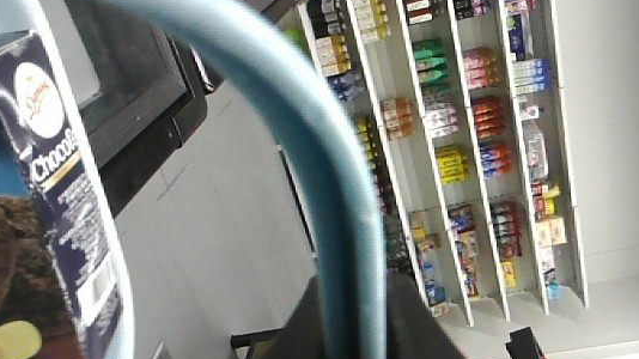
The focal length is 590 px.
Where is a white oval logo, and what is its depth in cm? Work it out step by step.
Position in the image: (40, 105)
Opposite edges: (29, 62), (48, 138)
Apparent span = √((48 − 29)² + (138 − 62)²) = 78 px
Real span ≈ 2.8 cm
Distance from the camera = focal length × real span / apparent span = 590 × 2.8 / 78 = 21.2 cm
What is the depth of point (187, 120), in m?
0.723
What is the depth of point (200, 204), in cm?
271.0
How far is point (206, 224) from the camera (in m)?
2.726
